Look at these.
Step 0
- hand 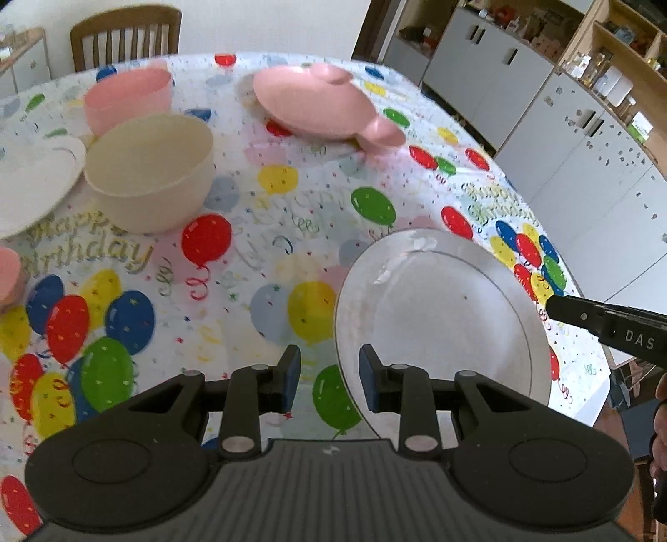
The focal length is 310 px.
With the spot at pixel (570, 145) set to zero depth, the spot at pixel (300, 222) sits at -41.2 inches.
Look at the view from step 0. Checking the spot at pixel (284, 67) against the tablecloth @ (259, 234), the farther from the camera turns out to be the spot at pixel (284, 67).
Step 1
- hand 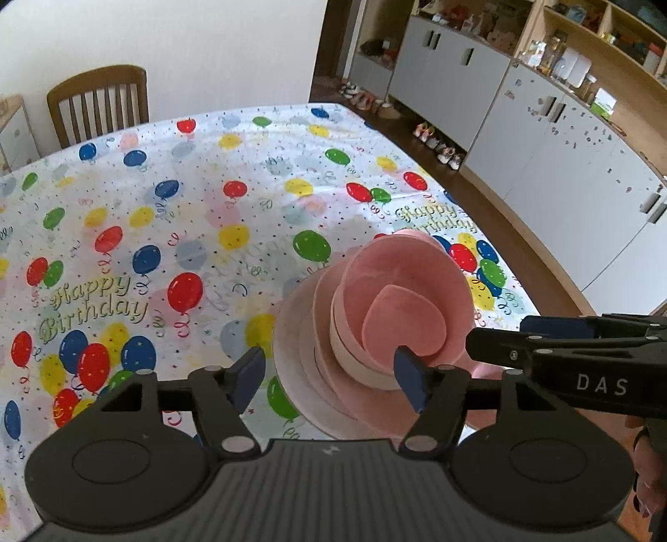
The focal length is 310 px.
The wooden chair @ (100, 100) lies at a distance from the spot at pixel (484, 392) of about 54.3 inches.
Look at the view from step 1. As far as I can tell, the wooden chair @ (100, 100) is 31.8 inches from the camera.
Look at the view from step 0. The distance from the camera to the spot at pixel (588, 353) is 11.4 inches.
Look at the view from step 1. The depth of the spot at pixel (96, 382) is 9.4 inches.
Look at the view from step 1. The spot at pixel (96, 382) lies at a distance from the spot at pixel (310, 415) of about 8.7 inches.
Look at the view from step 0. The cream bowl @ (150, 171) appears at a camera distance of 9.3 inches.
